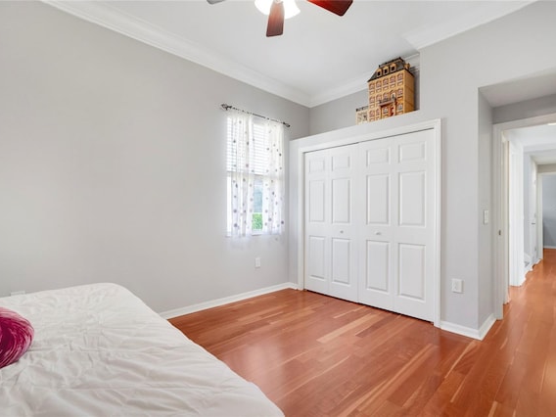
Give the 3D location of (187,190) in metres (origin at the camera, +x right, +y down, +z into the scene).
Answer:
(-1.01, -0.20, 3.04)

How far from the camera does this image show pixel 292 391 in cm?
173

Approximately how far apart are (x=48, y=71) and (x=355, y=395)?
130 inches

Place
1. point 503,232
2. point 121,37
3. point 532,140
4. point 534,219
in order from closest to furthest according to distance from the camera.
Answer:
point 121,37
point 503,232
point 532,140
point 534,219

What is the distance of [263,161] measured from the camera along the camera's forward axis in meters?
3.77

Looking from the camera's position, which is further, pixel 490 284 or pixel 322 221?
pixel 322 221

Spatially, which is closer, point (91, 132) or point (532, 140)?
point (91, 132)

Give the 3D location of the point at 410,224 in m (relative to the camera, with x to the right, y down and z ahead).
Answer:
(1.42, 0.17, 2.93)

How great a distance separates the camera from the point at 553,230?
26.9ft

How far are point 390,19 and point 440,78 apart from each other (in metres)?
0.76

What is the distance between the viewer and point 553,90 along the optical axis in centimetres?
250

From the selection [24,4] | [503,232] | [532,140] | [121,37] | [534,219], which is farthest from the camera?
[534,219]

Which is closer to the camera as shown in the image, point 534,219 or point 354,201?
point 354,201

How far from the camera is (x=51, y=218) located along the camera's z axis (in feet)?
7.35

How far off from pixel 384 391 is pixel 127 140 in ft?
9.61

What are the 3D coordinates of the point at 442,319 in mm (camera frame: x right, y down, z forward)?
(1601, 1078, 2665)

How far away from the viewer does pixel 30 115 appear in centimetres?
216

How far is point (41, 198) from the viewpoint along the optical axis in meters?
2.20

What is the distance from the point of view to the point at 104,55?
2507 millimetres

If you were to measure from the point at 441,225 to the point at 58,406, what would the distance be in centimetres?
295

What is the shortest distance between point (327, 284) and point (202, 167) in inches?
87.5

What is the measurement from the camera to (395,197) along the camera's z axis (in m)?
3.03

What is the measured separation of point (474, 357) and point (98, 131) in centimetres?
366
